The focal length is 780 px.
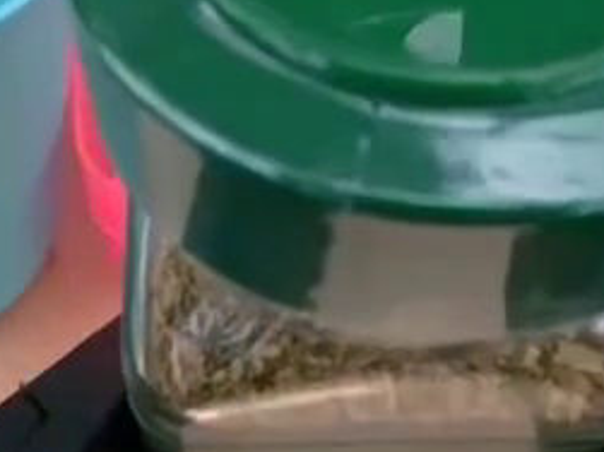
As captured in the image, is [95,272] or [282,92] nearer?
[282,92]

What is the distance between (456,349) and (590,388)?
1.2 centimetres

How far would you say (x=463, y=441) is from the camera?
2.64 inches

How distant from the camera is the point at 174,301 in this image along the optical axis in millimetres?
65

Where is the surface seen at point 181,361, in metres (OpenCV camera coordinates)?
(-0.010, 0.011, 0.064)

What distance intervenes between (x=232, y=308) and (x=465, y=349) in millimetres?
19

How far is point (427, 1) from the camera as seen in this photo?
1.98 inches

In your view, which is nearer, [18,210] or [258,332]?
[258,332]

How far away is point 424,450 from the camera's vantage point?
0.225 ft

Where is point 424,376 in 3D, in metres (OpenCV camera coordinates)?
(0.010, 0.012, 0.063)

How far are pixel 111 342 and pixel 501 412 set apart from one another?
0.142 ft

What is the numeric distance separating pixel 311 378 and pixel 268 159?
0.079 feet

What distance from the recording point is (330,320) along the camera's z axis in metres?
0.054

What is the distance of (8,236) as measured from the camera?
0.571 ft

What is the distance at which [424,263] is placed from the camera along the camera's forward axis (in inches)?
1.88

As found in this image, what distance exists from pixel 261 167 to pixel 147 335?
27mm

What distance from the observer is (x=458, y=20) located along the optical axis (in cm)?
5.0

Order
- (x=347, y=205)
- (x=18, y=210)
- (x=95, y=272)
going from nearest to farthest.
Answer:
(x=347, y=205) → (x=18, y=210) → (x=95, y=272)

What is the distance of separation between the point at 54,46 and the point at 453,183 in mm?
114

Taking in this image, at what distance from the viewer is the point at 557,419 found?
0.215 ft

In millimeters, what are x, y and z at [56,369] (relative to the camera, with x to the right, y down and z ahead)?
(-25, 15, 79)

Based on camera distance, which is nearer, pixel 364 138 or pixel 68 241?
pixel 364 138

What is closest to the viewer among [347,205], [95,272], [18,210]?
[347,205]
